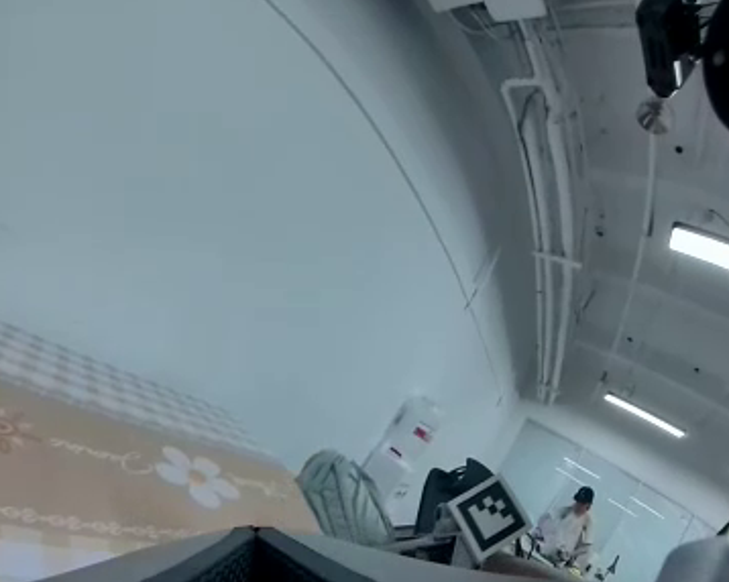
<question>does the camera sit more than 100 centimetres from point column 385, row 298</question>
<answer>Yes</answer>
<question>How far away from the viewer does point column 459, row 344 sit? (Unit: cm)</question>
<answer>254.9 centimetres</answer>
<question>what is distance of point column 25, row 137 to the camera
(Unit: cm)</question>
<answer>49.6 centimetres</answer>
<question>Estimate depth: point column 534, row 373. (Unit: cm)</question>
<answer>445.4 centimetres</answer>
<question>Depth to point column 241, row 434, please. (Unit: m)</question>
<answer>0.819 metres</answer>
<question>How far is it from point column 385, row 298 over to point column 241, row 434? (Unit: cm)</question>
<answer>109.5 centimetres</answer>
